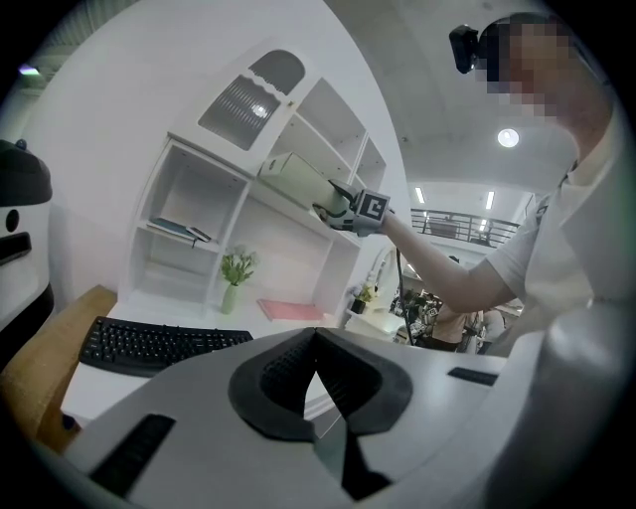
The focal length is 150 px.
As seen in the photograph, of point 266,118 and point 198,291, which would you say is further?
point 198,291

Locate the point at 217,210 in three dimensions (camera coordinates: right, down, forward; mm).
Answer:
(-409, -190, 554)

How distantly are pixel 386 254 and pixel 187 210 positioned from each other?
5.617 ft

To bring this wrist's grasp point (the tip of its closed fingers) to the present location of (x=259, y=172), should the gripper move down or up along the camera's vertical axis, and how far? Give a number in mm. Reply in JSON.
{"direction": "up", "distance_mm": 310}

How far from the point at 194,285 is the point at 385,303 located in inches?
85.93

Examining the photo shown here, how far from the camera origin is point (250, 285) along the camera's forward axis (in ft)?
2.42

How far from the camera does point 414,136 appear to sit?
3.47 metres

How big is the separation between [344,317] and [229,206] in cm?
131.0

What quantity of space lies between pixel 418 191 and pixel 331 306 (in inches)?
208.52

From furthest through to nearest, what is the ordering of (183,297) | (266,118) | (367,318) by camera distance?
(367,318) → (183,297) → (266,118)

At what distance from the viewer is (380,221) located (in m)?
0.26

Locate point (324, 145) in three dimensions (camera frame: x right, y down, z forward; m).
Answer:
(0.042, -0.484, 0.577)

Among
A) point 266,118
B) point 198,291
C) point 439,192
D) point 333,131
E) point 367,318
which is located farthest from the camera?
point 439,192

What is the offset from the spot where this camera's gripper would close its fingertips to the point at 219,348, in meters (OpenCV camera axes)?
(-0.254, 0.186, 0.203)

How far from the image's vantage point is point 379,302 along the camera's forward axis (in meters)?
1.70

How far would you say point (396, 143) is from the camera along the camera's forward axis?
1.40 metres

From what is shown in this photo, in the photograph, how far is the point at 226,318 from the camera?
1.629 ft

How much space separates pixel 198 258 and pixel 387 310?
2.13m

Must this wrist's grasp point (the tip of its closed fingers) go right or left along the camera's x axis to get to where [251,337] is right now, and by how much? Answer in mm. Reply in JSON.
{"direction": "left", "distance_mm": 205}

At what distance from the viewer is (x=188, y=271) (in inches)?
20.85

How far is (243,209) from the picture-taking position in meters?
0.64

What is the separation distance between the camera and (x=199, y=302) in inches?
19.16

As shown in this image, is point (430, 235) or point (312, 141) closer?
point (312, 141)

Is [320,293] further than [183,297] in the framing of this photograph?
Yes

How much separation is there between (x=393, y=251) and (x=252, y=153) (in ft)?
5.94

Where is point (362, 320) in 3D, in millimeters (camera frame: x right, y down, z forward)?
(425, 586, 1259)

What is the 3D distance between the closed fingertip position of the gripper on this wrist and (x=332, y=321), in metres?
0.66
